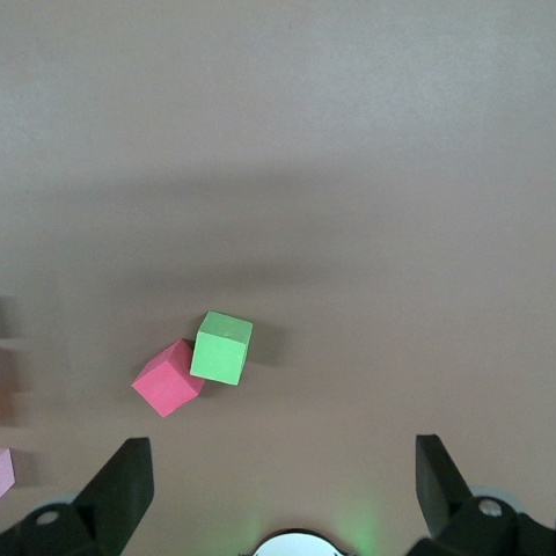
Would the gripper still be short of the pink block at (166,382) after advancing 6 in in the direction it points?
Yes.
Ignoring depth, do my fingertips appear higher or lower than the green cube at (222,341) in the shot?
Lower.
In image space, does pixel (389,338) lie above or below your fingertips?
Above.
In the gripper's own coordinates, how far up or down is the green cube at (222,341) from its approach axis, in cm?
5.4 cm down.
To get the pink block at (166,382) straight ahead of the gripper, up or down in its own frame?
Down.
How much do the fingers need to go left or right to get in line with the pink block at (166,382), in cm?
16.6 cm to the left.
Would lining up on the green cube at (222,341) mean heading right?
No.
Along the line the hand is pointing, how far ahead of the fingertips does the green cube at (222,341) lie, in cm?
About 35.9 cm.
